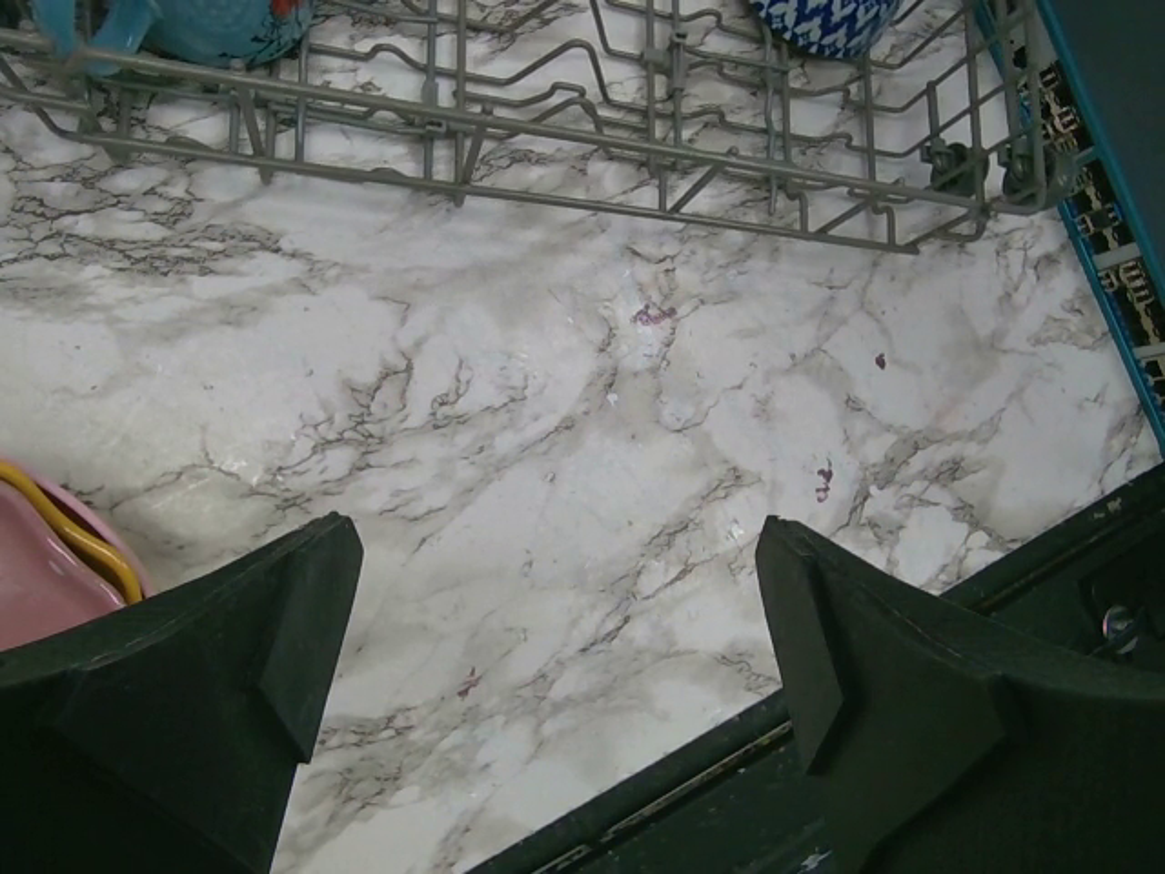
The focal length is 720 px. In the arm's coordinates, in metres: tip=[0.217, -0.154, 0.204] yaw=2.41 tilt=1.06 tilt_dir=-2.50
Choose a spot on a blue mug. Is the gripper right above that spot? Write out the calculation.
Blue mug: pixel (201, 31)
Where the gripper would land: (440, 546)
Gap right in the picture ≈ -0.108 m
Gap up in the picture ≈ 0.208 m
Picture right, in the arm's axes = (cos(yaw), sin(yaw)) = (cos(2.41), sin(2.41)) = (-0.744, 0.668)
Picture up, in the arm's axes = (-sin(yaw), cos(yaw)) = (-0.668, -0.744)
Move = gap right * picture right + gap up * picture up = -0.108 * (-0.744, 0.668) + 0.208 * (-0.668, -0.744) = (-0.059, -0.227) m
Goal = tip + move = (0.217, -0.154) + (-0.059, -0.227) = (0.158, -0.381) m
Distance to move = sqrt((-0.059)^2 + (-0.227)^2) = 0.235 m
Lined up (within 0.02 m)? 0.235 >= 0.02, so no
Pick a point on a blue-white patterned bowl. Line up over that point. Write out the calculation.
Blue-white patterned bowl: pixel (827, 28)
Where the gripper would land: (440, 546)
Gap right in the picture ≈ 0.201 m
Gap up in the picture ≈ 0.288 m
Picture right, in the arm's axes = (cos(yaw), sin(yaw)) = (cos(2.41), sin(2.41)) = (-0.744, 0.668)
Picture up, in the arm's axes = (-sin(yaw), cos(yaw)) = (-0.668, -0.744)
Move = gap right * picture right + gap up * picture up = 0.201 * (-0.744, 0.668) + 0.288 * (-0.668, -0.744) = (-0.342, -0.080) m
Goal = tip + move = (0.217, -0.154) + (-0.342, -0.080) = (-0.125, -0.234) m
Distance to move = sqrt((-0.342)^2 + (-0.080)^2) = 0.351 m
Lined up to begin with (within 0.02 m)? 0.351 >= 0.02, so no
